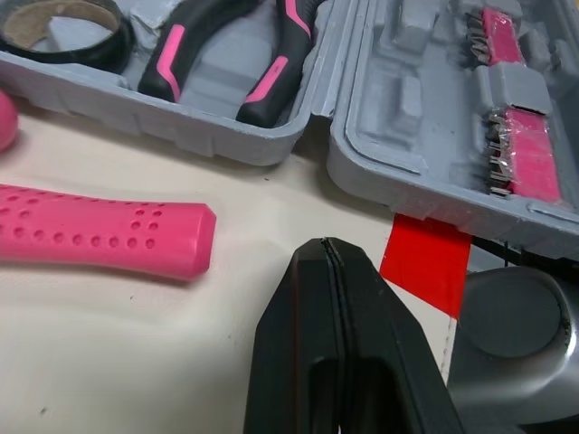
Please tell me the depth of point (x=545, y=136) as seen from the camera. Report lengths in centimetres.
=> 13.7 cm
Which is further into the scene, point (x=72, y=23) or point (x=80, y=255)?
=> point (x=72, y=23)
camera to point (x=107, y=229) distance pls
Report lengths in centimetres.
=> 9.2 cm
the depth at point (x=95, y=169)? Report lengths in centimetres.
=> 11.7 cm
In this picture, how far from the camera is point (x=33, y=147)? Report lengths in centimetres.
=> 11.8 cm
